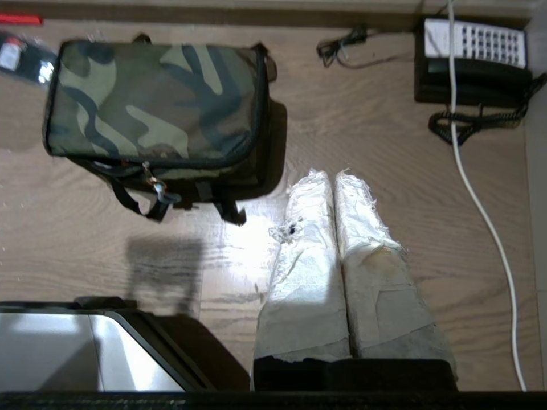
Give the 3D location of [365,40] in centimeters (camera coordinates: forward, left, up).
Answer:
(75.1, -19.1, 34.1)

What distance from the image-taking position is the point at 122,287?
2.281 feet

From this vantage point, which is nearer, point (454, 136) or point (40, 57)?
point (454, 136)

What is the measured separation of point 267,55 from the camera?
0.742 metres

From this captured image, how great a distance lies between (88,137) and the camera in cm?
55.8

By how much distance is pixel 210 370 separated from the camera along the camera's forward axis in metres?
0.653

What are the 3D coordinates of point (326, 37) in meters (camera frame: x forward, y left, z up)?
(0.756, -0.111, 0.347)

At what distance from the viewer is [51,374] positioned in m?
0.420

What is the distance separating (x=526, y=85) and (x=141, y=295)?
0.810 meters

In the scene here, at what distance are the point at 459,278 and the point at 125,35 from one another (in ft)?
2.719

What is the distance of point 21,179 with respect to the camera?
29.74 inches

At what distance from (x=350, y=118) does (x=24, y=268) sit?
26.95 inches

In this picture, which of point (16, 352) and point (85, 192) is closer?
point (16, 352)

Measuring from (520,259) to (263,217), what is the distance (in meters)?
0.485

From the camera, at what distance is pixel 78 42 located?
590 millimetres

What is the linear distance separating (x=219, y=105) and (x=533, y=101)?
1.932ft

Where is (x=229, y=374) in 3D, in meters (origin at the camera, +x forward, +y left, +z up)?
(0.650, 0.077, -0.299)

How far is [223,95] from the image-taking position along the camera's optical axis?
0.564 metres

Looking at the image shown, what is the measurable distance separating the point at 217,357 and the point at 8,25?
0.808 meters

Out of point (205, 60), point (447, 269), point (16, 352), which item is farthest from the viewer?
point (447, 269)

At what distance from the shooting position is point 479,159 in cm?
68.6

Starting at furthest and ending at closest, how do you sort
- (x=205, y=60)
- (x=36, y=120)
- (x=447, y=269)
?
(x=36, y=120) → (x=447, y=269) → (x=205, y=60)

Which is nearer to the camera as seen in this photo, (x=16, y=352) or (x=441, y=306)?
(x=16, y=352)
